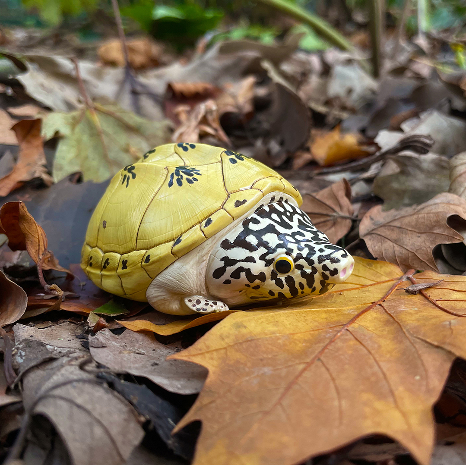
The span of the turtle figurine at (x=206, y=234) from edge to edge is 67 mm.
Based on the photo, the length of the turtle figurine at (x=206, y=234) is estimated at 105 mm.
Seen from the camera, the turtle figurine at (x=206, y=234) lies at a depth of 209 mm.
